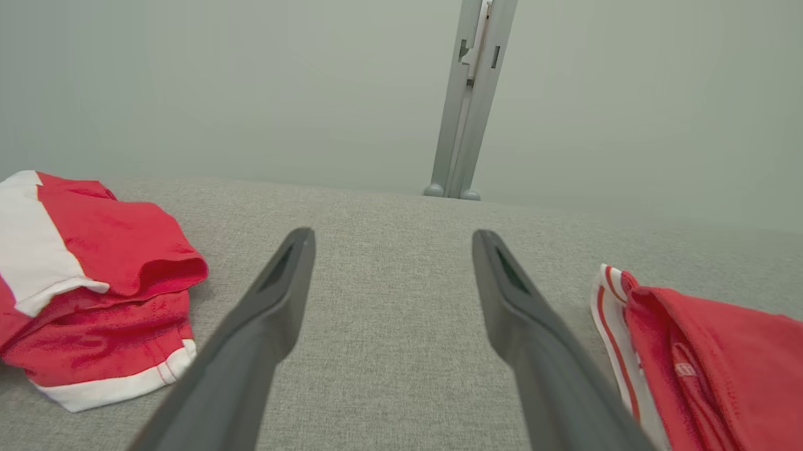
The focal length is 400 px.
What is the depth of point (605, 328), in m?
0.27
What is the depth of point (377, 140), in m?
0.73
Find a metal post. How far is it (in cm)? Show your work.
Location: (477, 106)
Edges: (450, 64), (499, 74)
Apparent size = √((499 − 450)² + (74 − 64)²) = 50 px
Real size ≈ 8.4 cm
Depth = focal length × real size / apparent size = 400 × 8.4 / 50 = 67.2 cm
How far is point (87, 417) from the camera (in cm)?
19.2
